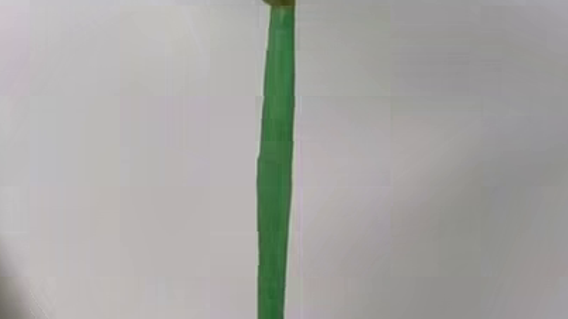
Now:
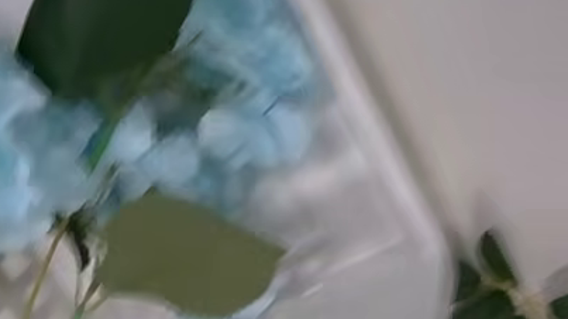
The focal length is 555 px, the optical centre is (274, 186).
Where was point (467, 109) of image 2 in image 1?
[116, 310]
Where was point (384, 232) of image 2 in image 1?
out of view
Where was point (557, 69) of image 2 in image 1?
[227, 276]
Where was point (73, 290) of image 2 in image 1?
out of view
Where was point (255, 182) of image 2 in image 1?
out of view
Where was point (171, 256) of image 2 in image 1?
out of view
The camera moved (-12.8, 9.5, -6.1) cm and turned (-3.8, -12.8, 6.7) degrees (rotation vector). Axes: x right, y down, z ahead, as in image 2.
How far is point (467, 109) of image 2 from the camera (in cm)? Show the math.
Match in image 1: (116, 310)
Lens distortion: small
With the camera's turn undone = (116, 310) rotated by (3.8, 12.8, -6.7) degrees = (257, 278)
Disparity in x = 257 - 467 = -210 px
Pixels from centre = 257 - 274 = -17 px
Depth = (focal length × move right - pixels from centre × move ahead) / disparity = (555 × (-12.8) - (-17) × (-6.1)) / (-210) = (-7104 - 103.7) / (-210) = -7207.7 / (-210) = 34.3 cm
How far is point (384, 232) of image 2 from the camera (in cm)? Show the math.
Match in image 1: out of view, so can't triangulate
Depth ≈ 36.9 cm
